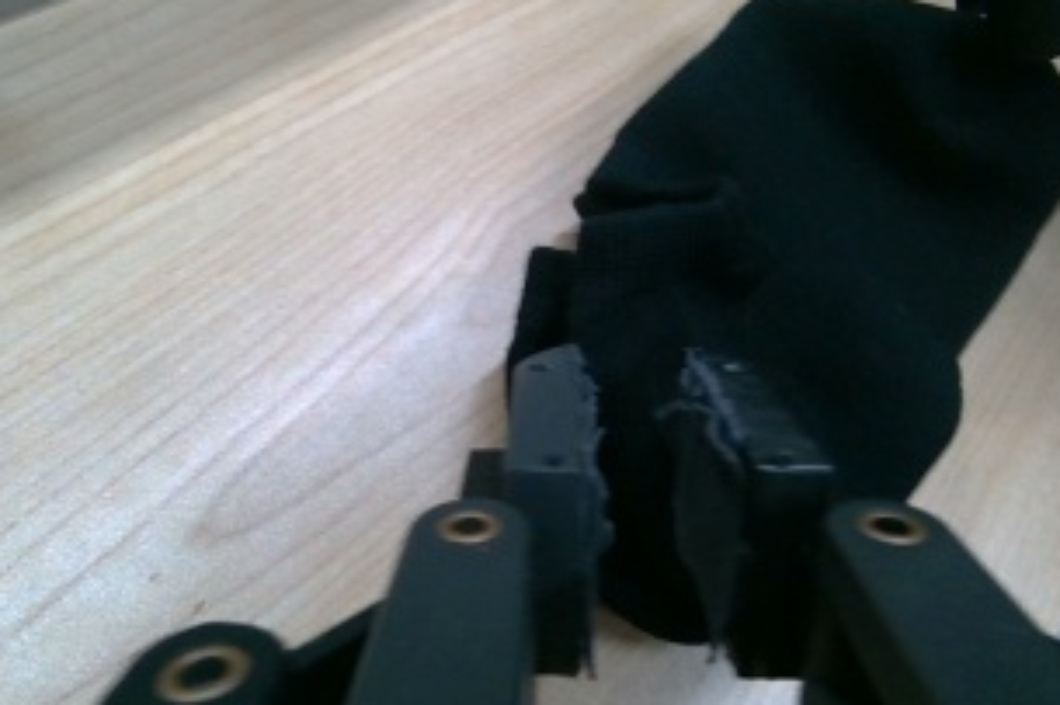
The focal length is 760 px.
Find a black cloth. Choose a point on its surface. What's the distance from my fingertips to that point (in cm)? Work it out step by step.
Where the fingertips would meet: at (624, 442), depth ≈ 11.2 cm
Black cloth: at (828, 182), depth ≈ 16.1 cm
Ahead = object depth − fingertip depth = 16.1 − 11.2 = 4.9 cm
Right of the fingertips ≈ 4.9 cm
Down from the fingertips ≈ -5.3 cm
Distance = √(ahead² + right² + down²) = √(4.9² + 4.9² + (-5.3)²) = 8.7 cm
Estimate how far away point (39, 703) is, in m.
0.10
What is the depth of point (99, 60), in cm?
14.0
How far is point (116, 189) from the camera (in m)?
0.13
